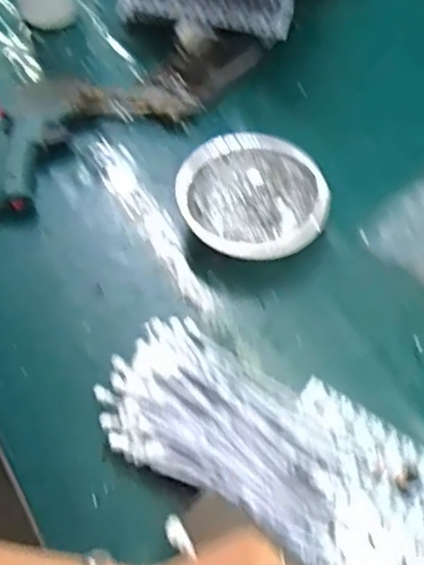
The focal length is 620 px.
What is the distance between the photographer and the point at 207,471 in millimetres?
441

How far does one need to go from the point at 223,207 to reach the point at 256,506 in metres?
0.263

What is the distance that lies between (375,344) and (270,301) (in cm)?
9.5

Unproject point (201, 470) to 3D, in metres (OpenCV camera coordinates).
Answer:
(-0.006, 0.123, 0.441)

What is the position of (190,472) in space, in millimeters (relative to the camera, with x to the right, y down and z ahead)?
(-14, 125, 443)

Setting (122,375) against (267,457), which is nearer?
(267,457)

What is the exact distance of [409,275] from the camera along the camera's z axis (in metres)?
0.535

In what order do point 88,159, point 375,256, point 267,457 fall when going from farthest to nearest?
1. point 88,159
2. point 375,256
3. point 267,457

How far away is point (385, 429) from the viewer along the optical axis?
1.499 feet

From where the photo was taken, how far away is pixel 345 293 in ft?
1.765

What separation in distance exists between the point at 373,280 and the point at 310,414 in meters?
0.140

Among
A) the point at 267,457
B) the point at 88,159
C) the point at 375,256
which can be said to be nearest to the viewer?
the point at 267,457

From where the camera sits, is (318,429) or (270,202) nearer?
(318,429)

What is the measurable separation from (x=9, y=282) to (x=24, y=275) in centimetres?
1.4

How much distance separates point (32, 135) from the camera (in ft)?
1.971

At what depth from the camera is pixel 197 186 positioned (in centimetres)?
57.3

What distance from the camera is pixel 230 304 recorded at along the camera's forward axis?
0.546 metres

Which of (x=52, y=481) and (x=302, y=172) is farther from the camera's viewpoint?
(x=302, y=172)

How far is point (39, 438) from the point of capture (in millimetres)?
504

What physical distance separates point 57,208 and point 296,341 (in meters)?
0.257

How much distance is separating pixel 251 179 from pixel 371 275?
148mm

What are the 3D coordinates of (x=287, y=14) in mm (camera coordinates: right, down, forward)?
(85, -303, 672)

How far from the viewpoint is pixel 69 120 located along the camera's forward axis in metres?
0.642
